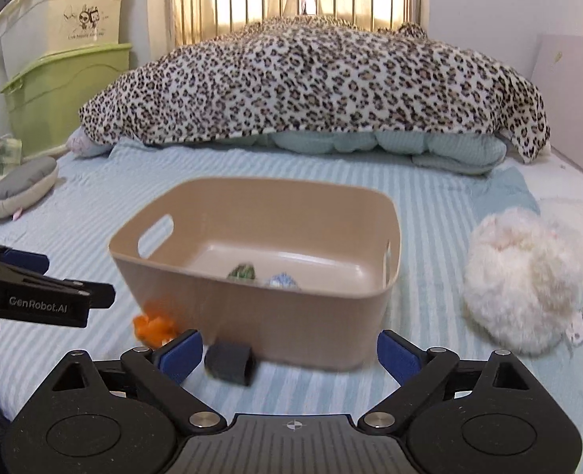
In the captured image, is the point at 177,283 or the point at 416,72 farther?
the point at 416,72

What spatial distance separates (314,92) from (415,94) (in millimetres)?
258

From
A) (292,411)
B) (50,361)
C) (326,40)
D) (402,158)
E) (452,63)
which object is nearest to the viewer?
(292,411)

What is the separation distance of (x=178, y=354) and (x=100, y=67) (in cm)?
161.2

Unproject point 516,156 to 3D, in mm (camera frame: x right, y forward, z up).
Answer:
(652, 659, 255)

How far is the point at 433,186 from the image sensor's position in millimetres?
647

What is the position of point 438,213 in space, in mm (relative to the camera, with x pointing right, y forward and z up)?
(292, 542, 52)

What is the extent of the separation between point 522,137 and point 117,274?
1009 mm

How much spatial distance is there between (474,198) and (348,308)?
0.580m

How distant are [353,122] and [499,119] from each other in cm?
43.1

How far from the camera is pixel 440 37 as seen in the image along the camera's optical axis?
1000 mm

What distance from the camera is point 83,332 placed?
0.306 meters

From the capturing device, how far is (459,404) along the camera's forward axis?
0.054 m

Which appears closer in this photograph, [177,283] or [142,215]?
[177,283]

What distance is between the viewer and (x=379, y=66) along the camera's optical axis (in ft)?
2.095

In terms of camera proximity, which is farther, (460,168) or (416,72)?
(460,168)

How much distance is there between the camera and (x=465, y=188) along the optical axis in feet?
2.122

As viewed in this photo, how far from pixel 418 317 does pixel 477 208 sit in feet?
1.294

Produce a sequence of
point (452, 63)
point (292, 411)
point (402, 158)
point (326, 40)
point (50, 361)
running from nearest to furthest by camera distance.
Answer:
point (292, 411) < point (50, 361) < point (452, 63) < point (326, 40) < point (402, 158)

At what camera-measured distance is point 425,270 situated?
399 millimetres

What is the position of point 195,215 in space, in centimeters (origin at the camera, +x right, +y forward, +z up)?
(-14.5, 43.5, 3.4)

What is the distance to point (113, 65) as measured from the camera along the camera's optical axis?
3.815 feet

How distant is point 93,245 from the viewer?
0.463m
